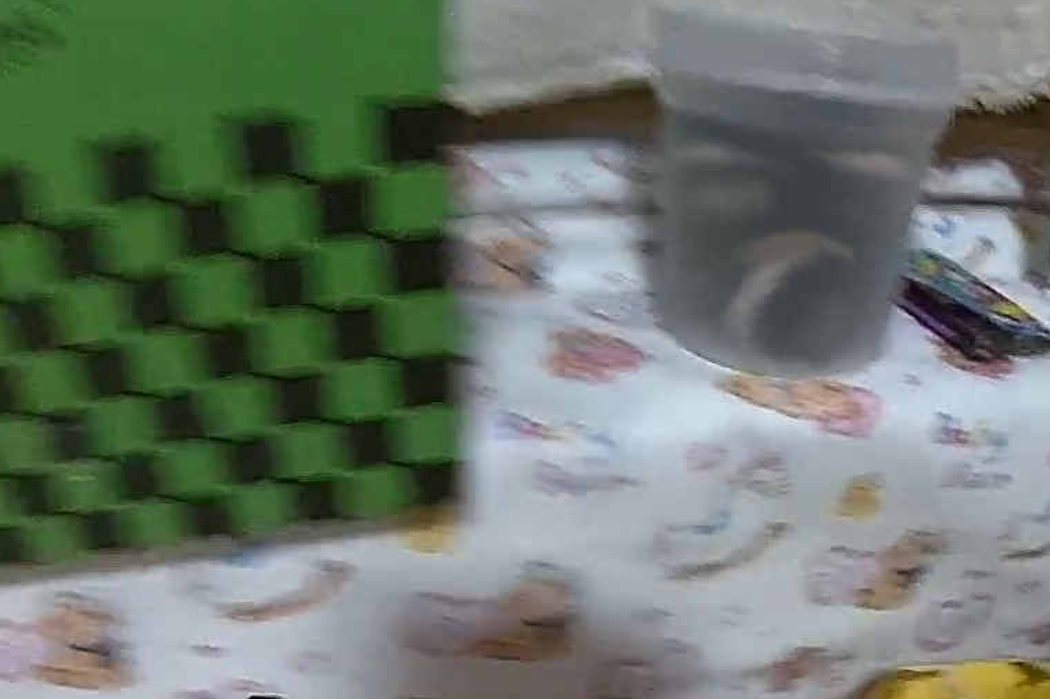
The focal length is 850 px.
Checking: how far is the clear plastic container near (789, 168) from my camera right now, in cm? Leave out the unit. 21.9
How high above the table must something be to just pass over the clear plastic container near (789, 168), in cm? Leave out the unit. 23.8
